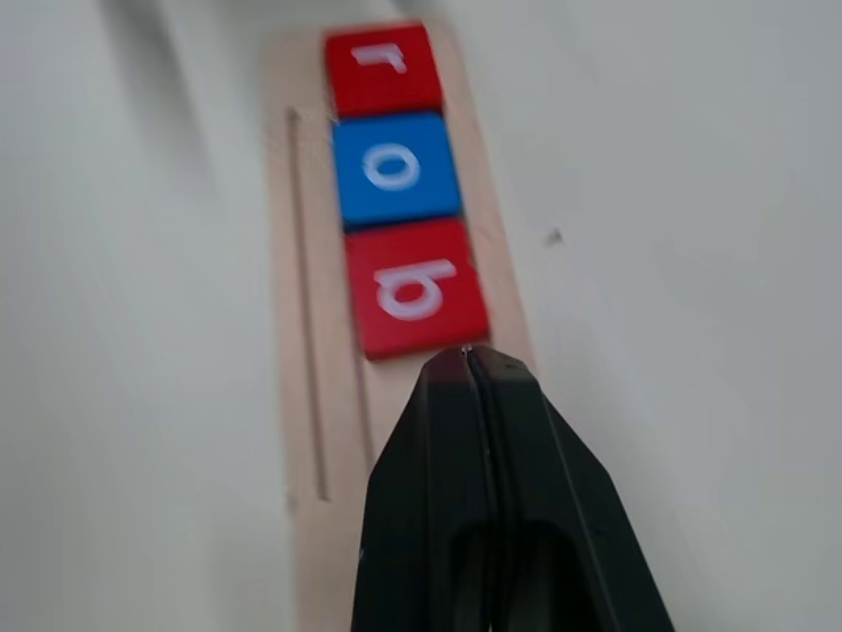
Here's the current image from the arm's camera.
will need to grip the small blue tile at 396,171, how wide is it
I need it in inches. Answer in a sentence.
The true width of the small blue tile at 396,171 is 1.3 in.
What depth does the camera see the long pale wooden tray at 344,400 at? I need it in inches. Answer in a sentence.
The long pale wooden tray at 344,400 sits 5.3 in from the camera.
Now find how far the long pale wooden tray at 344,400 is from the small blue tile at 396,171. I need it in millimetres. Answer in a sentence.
The direct distance between the small blue tile at 396,171 and the long pale wooden tray at 344,400 works out to 66 mm.
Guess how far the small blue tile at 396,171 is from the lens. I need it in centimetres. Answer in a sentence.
The depth of the small blue tile at 396,171 is 14.8 cm.
